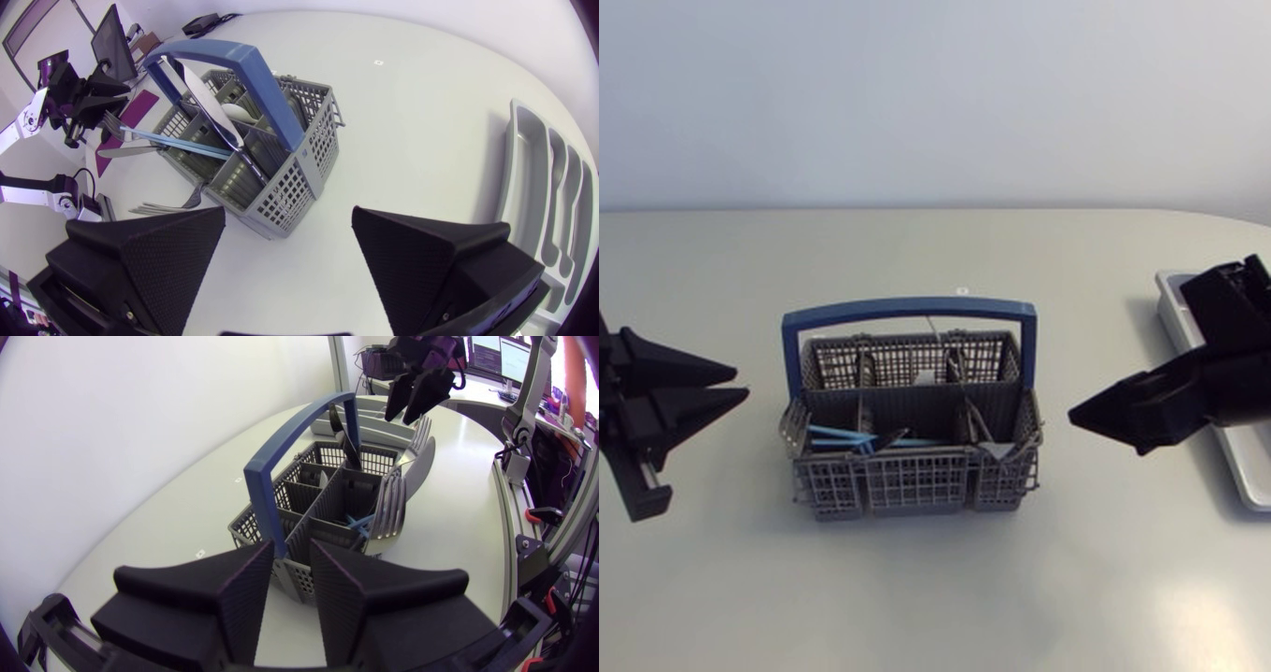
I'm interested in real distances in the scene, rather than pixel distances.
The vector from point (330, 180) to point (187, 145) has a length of 7.5 inches.
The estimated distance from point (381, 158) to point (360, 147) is 1.3 inches.
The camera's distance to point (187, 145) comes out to 9.7 inches.
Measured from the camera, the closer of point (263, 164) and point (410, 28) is point (263, 164).
